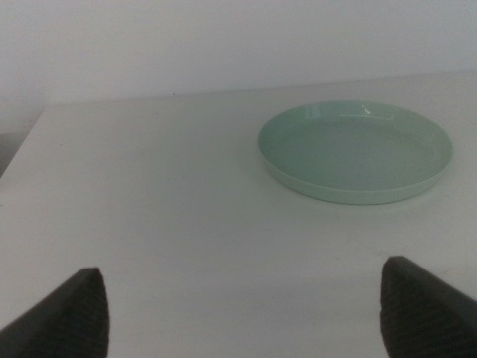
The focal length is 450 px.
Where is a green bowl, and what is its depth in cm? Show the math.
Position in the image: (354, 152)
Edge pixels: (262, 153), (451, 153)
Apparent size = 451 - 262 = 189 px
Actual size ~ 18.3 cm
Depth = focal length * actual size / apparent size = 450 * 18.3 / 189 = 43.6 cm
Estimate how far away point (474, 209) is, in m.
0.375
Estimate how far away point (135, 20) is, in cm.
57.4
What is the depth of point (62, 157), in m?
0.503
